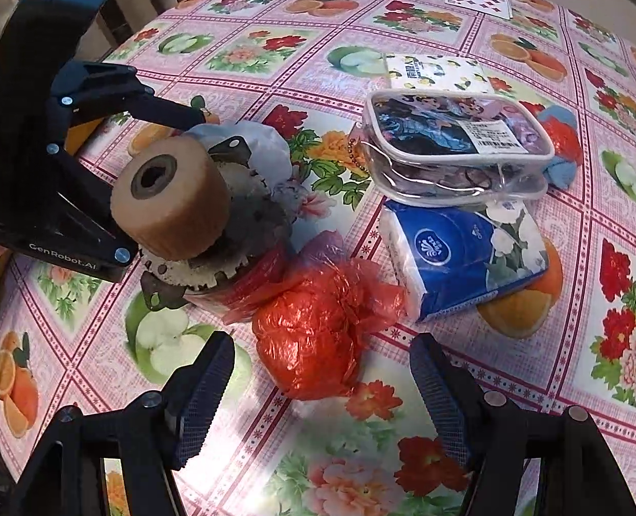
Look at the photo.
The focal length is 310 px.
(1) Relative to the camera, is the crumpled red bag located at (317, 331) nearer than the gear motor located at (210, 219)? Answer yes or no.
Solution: No
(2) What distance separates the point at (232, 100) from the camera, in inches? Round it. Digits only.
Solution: 9
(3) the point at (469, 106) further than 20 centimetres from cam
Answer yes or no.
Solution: No
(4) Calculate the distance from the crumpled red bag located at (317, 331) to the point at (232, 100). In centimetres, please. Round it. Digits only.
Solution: 20
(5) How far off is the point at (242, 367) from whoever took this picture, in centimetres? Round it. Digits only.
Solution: 14
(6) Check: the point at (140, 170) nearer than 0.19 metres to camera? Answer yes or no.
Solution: Yes
